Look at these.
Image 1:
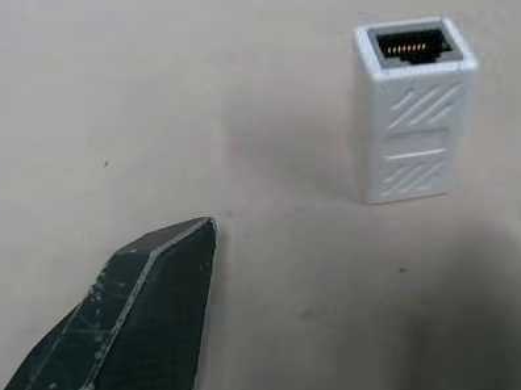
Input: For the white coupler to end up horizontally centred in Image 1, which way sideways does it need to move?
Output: left
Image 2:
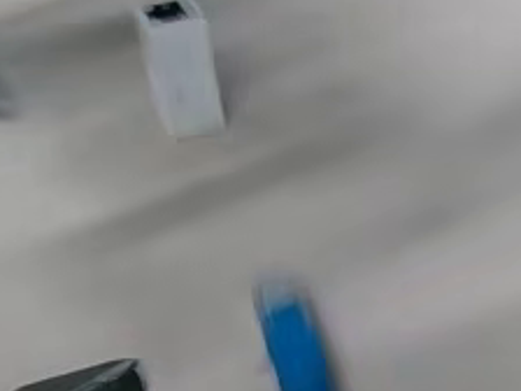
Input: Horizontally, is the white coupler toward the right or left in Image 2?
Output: left
